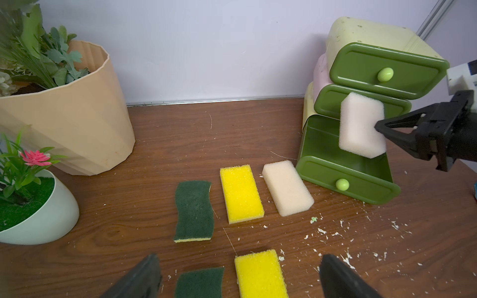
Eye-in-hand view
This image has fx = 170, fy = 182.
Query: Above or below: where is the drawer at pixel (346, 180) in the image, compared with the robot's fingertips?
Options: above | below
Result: above
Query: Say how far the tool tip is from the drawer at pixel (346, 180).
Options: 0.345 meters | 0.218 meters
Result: 0.345 meters
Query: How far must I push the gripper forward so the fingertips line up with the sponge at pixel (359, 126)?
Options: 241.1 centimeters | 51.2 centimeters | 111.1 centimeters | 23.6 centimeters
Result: 23.6 centimeters
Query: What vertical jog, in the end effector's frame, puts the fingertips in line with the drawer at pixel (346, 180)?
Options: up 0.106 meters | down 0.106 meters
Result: down 0.106 meters
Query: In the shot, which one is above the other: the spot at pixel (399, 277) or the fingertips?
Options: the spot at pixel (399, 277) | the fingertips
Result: the fingertips
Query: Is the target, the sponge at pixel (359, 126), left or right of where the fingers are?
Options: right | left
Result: right
